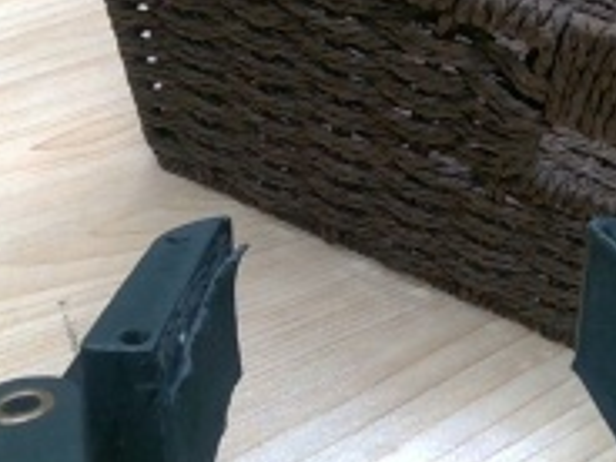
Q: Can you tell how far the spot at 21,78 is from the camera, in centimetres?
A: 33.1 centimetres.
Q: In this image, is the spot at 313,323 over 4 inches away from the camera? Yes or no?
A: Yes.
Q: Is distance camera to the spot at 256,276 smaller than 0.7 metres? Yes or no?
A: Yes.
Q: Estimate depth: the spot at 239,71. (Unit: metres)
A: 0.240 metres.
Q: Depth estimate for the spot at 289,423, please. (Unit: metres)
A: 0.225 metres.
